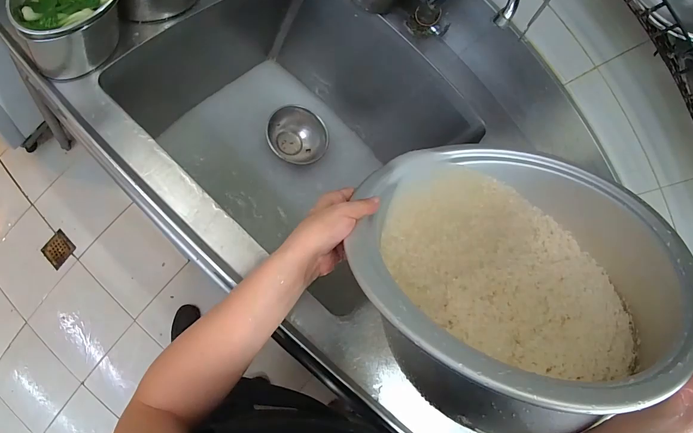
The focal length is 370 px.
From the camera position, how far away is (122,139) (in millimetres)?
407

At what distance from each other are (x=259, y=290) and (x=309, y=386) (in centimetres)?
104.2

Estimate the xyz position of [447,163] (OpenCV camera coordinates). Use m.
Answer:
(0.140, -0.078, 0.501)

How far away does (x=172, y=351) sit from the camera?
271 mm

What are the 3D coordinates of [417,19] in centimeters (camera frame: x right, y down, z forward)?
(14.7, -40.6, 66.2)

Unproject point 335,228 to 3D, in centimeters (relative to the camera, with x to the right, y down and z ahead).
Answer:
(-1.0, 1.1, 33.3)

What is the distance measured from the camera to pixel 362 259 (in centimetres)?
31.8

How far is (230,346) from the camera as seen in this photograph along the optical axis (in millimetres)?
284

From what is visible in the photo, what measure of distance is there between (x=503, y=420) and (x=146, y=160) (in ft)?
1.59

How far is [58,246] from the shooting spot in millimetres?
960

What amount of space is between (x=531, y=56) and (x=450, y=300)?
0.56 metres

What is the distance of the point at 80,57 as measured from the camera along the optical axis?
0.38 m

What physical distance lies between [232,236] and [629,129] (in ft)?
2.52

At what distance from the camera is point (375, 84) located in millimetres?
812

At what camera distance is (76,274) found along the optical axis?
974 mm

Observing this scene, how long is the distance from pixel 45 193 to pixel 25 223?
12.6cm

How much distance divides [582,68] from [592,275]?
1.400 feet

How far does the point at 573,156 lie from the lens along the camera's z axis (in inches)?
27.13
